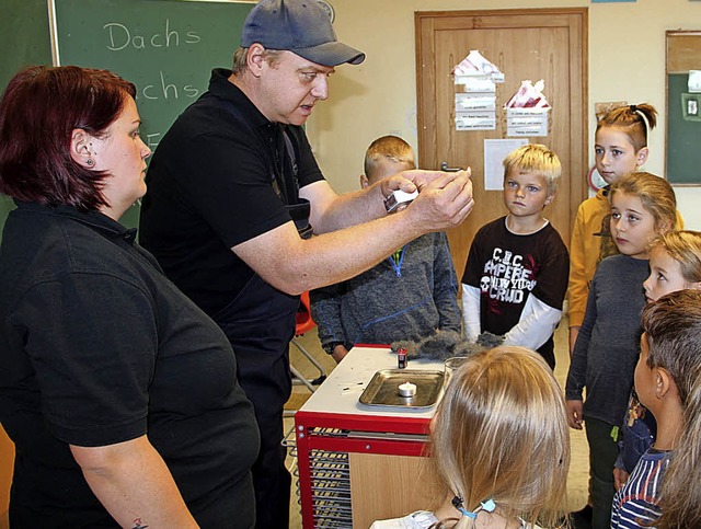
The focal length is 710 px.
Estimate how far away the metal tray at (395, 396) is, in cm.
174.5
